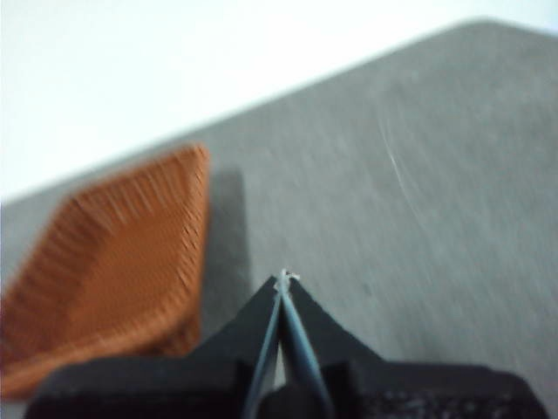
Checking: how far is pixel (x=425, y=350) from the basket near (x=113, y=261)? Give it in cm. 34.0 centimetres
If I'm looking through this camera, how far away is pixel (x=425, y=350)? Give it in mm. 254 millimetres
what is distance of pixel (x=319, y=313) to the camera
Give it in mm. 100 millimetres
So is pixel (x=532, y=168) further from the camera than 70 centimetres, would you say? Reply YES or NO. NO
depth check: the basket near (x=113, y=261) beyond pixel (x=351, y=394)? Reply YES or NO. YES
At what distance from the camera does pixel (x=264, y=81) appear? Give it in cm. 72.2 centimetres
